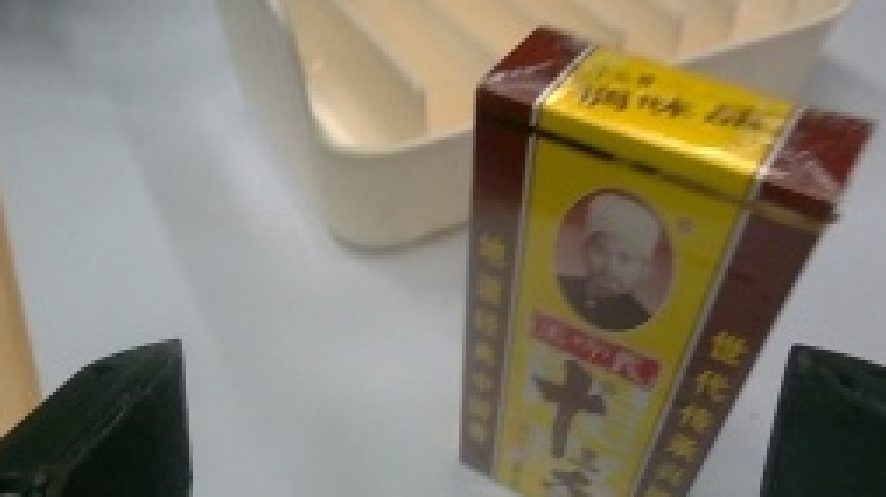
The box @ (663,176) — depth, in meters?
about 0.119 m
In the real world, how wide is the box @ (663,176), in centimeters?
about 5.7 cm
